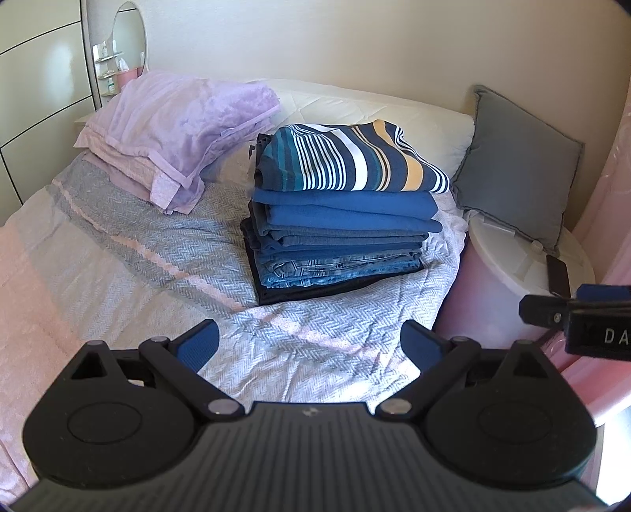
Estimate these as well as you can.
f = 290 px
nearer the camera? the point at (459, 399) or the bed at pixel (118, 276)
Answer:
the point at (459, 399)
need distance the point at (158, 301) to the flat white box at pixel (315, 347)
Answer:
not in the image
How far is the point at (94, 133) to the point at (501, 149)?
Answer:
1431 mm
